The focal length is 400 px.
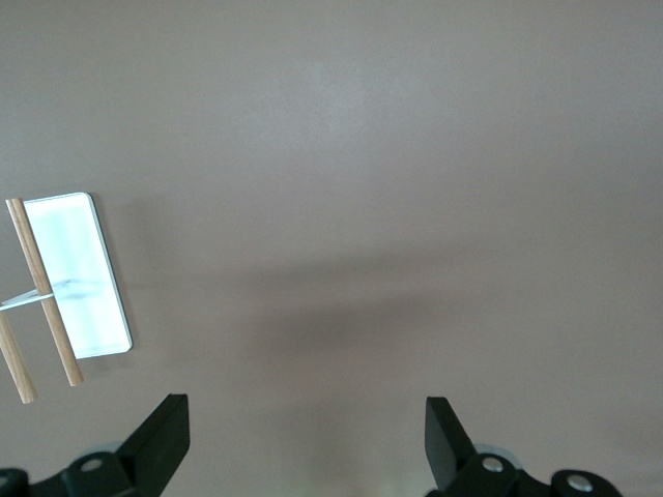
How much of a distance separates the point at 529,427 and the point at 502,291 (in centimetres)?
22.3

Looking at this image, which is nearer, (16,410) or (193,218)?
(193,218)

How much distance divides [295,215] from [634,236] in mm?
460

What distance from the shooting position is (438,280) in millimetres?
558

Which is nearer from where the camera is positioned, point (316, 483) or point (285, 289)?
point (285, 289)

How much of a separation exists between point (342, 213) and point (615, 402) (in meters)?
0.49

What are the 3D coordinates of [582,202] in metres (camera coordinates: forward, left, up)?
(0.531, -0.331, 0.068)

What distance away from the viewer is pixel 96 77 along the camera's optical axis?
0.51 m

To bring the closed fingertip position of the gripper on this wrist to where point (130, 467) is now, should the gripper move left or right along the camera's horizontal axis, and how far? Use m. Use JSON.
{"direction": "left", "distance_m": 0.047}

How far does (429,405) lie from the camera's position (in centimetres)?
14.4

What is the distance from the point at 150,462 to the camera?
4.67 inches

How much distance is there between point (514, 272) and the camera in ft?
1.82

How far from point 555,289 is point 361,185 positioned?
0.31 meters

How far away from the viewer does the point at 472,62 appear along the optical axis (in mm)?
499

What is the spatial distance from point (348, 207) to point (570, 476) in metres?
0.46

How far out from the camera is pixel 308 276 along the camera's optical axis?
561 mm

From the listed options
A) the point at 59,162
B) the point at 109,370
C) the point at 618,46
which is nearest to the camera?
the point at 618,46

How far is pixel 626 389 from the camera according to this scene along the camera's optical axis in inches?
23.07

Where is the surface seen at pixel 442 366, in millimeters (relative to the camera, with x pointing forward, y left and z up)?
(585, -158, -165)

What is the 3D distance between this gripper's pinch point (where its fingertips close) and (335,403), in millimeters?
468

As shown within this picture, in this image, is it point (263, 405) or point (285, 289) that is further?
point (263, 405)

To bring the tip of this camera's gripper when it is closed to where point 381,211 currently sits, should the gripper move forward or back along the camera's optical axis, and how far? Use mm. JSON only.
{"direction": "forward", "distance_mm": 376}

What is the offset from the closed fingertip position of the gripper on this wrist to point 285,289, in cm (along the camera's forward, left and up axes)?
(40.2, 5.9, 1.1)

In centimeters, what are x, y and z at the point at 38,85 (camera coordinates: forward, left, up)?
(51.6, 38.3, 21.7)

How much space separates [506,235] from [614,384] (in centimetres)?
28.5

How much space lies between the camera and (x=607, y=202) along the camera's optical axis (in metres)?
0.53

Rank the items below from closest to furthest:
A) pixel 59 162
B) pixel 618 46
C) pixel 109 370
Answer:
pixel 618 46 → pixel 59 162 → pixel 109 370
